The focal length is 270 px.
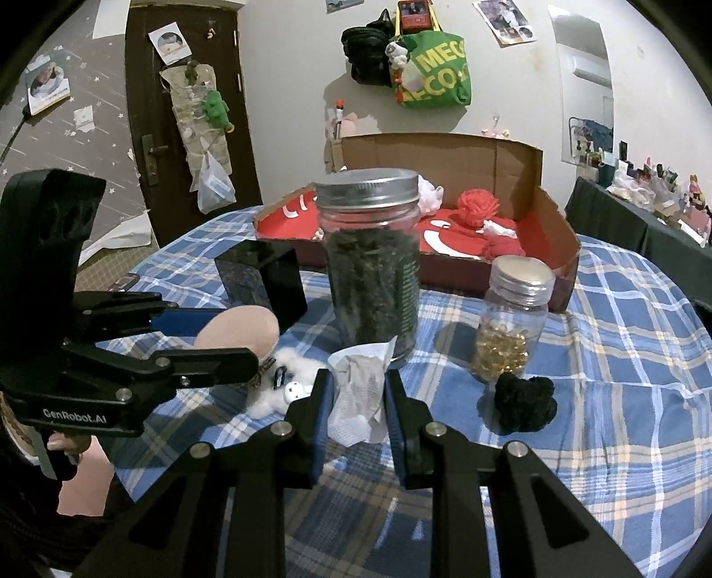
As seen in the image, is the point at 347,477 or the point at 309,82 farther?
the point at 309,82

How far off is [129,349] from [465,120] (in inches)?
54.28

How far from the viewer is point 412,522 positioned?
0.102m

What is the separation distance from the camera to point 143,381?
83 millimetres

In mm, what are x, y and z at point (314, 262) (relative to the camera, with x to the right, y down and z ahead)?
(-47, -52, 302)

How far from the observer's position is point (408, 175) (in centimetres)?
12.0

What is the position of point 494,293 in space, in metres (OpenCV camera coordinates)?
(0.081, -0.009, 0.145)

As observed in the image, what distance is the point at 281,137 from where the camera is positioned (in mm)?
1339

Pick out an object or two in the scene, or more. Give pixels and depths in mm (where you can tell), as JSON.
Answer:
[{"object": "round table", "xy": [623, 356]}, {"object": "black fuzzy ball", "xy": [525, 403], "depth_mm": 123}, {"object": "fluffy white bunny clip", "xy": [285, 389], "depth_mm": 160}, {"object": "door", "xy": [157, 89]}, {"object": "crumpled white cloth", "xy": [358, 391], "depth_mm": 111}, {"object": "puff", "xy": [238, 328], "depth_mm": 146}]

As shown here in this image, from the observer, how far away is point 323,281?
0.940 feet

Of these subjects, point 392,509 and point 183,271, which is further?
point 183,271

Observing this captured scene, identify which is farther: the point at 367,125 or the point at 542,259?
the point at 367,125

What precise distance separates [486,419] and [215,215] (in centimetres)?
158.7

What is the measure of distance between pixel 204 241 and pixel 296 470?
513mm

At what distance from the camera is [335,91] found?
1.070m

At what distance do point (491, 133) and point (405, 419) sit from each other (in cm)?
128.4

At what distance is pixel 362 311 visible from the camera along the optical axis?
0.157 meters

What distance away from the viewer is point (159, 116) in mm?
792
